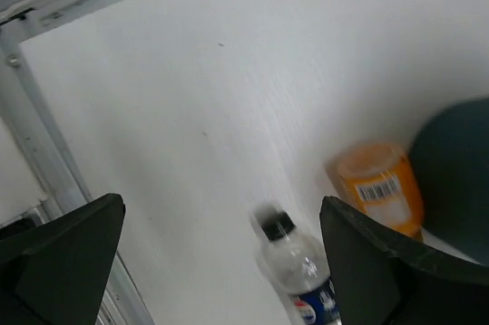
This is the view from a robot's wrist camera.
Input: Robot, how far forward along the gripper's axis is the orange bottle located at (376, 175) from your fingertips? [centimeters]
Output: Roughly 11.1 centimeters.
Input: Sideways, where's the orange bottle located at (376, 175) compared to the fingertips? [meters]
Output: Roughly 0.133 meters right.
